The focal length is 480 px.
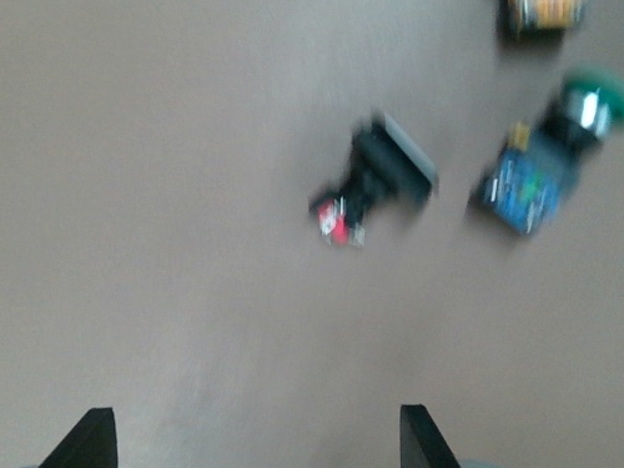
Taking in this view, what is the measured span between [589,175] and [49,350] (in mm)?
331

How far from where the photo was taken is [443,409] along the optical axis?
281mm

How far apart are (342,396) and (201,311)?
9.7 centimetres

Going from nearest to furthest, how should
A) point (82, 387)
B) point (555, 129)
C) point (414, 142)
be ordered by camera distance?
point (555, 129)
point (414, 142)
point (82, 387)

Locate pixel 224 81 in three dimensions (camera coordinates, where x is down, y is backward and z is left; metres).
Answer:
(-0.087, -0.273, 0.050)

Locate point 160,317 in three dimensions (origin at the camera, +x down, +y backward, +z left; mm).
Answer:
(50, -285, 91)

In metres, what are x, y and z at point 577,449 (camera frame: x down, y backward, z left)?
(0.123, -0.279, -0.151)

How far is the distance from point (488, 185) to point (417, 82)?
69 millimetres

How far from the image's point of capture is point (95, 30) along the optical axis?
27.5 centimetres

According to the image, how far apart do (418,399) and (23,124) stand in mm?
286

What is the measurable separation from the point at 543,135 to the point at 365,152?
3.49 inches

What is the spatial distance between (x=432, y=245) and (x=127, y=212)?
178mm

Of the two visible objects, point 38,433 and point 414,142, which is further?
point 38,433

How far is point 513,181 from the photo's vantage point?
0.244m

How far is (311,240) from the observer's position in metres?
0.277

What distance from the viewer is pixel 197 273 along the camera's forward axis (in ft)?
0.925

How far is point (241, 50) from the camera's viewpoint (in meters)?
0.271

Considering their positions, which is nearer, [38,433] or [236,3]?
[236,3]

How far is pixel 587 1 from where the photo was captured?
0.854 ft

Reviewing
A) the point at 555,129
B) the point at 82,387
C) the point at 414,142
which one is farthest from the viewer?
the point at 82,387

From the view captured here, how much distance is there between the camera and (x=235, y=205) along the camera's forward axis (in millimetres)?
278

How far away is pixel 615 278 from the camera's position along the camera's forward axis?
27.1 centimetres
